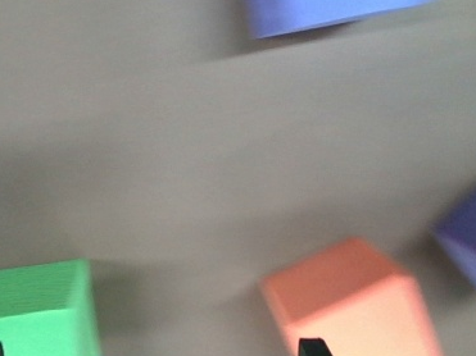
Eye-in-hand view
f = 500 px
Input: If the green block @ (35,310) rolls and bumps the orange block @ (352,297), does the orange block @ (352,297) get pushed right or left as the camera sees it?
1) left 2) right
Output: 2
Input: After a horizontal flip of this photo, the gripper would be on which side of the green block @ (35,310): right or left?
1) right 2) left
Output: 2
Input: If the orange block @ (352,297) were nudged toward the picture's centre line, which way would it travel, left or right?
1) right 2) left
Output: 2
